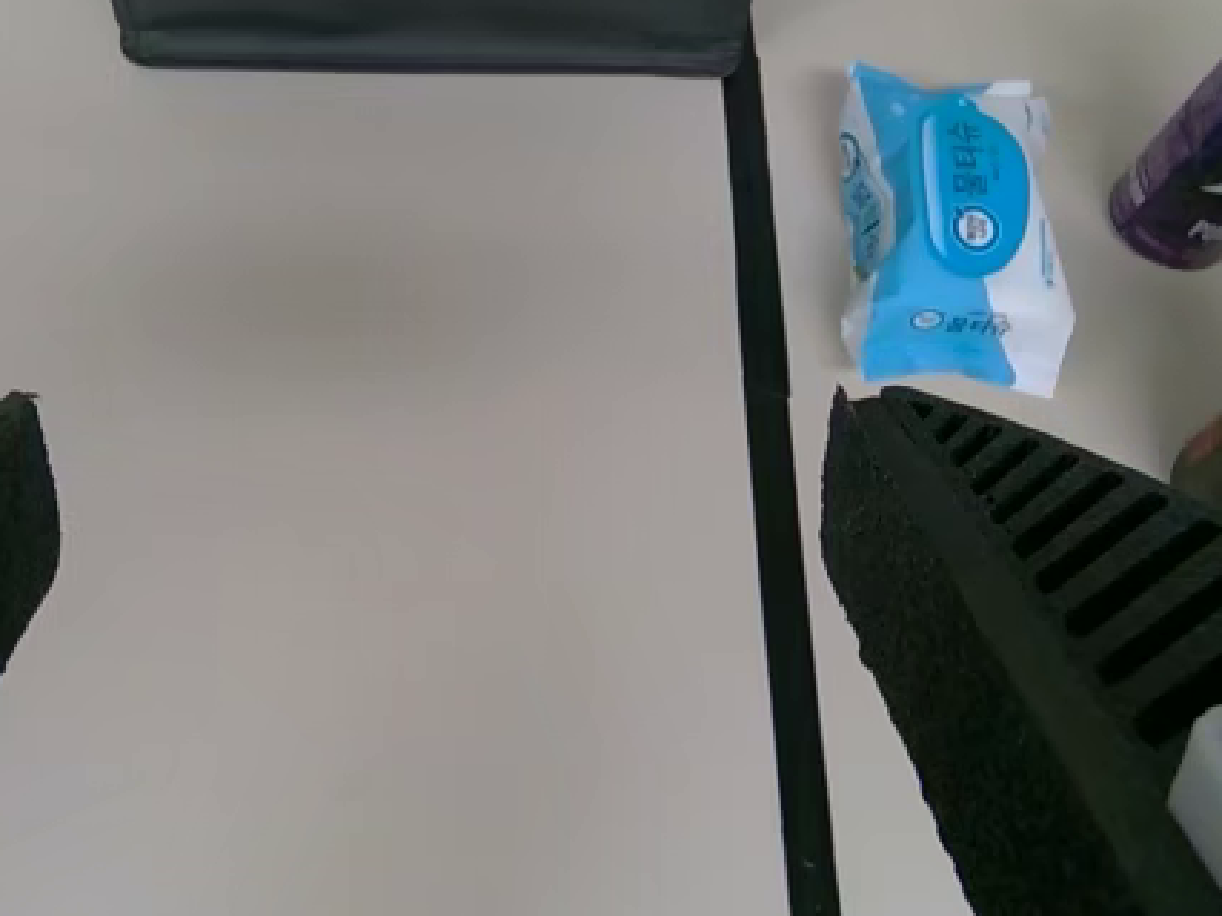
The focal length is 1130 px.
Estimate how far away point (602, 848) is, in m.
0.399
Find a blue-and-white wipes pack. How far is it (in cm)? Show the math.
Location: (960, 293)
Edges: (953, 88), (958, 372)
Size in the image = √((958 − 953)² + (372 − 88)²) = 284 px
Real size ≈ 12.1 cm
Distance = focal length × real size / size in the image = 1130 × 12.1 / 284 = 48.1 cm
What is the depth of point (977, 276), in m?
0.440
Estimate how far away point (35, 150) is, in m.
0.522
